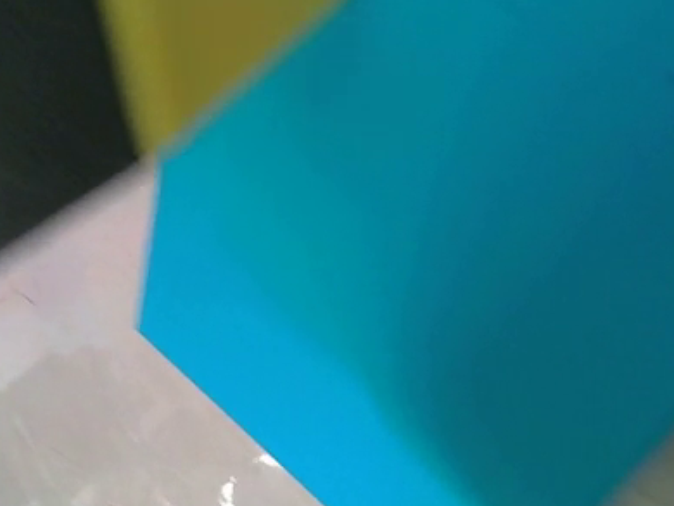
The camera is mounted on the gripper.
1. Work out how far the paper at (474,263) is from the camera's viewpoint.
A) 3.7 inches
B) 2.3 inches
A)
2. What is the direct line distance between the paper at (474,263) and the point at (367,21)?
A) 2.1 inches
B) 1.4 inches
B)
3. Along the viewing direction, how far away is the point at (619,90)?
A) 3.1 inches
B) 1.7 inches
A)
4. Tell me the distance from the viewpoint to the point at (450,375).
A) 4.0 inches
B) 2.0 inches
A)
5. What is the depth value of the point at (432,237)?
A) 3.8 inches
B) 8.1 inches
A)
